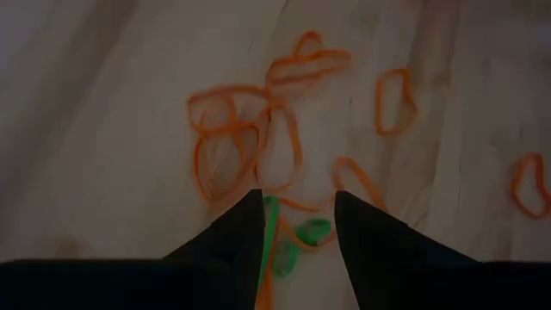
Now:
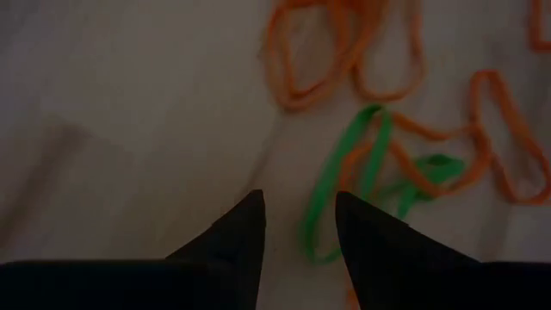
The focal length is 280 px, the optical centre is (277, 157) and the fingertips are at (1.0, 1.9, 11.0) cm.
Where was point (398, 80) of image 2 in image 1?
[285, 175]
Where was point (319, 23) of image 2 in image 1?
[229, 143]
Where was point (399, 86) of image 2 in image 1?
[287, 181]
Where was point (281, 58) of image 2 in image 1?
[204, 171]
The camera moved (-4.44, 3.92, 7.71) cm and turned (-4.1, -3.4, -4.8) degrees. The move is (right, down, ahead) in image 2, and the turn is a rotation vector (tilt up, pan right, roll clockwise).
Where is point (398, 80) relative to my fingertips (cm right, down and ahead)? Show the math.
Match in image 1: (285, 175)
Lens distortion: small
With the camera's turn undone = (285, 175) rotated by (4.1, 3.4, 4.8) degrees = (301, 156)
Parallax in x = 301 - 398 = -97 px
Pixels from centre = 301 - 277 = 24 px
Depth = (focal length × move right - pixels from centre × move ahead) / parallax = (280 × (-4.44) - 24 × 7.71) / (-97) = (-1243.2 - 185.04) / (-97) = -1428.24 / (-97) = 14.7 cm
Right of the camera = (x - centre x) × depth / focal length = (398 - 277) × 14.7 / 280 = 6.4 cm
Down from the camera = (y - centre y) × depth / focal length = (80 - 157) × 14.7 / 280 = -4.0 cm
Offset = (right, down, depth) - fingertips = (6.4, -4.0, 14.7) - (1.0, 1.9, 11.0) = (5.4, -5.9, 3.7) cm
Is that point where the fingertips would close? no
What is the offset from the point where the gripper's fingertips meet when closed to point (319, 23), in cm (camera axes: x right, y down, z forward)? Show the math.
Match in image 1: (229, 143)
Lens distortion: small
With the camera's turn undone = (229, 143) rotated by (4.1, 3.4, 4.8) degrees = (248, 120)
Parallax in y = 120 - 23 = 97 px
Pixels from centre = 120 - 157 = -37 px
Depth = (focal length × move down - pixels from centre × move ahead) / parallax = (280 × 3.92 - (-37) × 7.71) / 97 = (1097.6 - (-285.27)) / 97 = 1382.87 / 97 = 14.3 cm
Right of the camera = (x - centre x) × depth / focal length = (319 - 277) × 14.3 / 280 = 2.1 cm
Down from the camera = (y - centre y) × depth / focal length = (23 - 157) × 14.3 / 280 = -6.8 cm
Offset = (right, down, depth) - fingertips = (2.1, -6.8, 14.3) - (1.0, 1.9, 11.0) = (1.1, -8.7, 3.3) cm
Is that point where the fingertips would close? no
